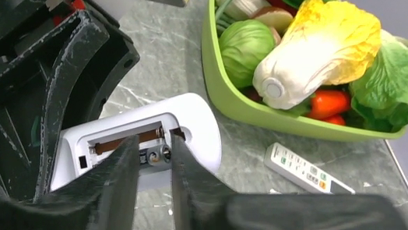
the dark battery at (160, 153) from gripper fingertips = 0.4 inches
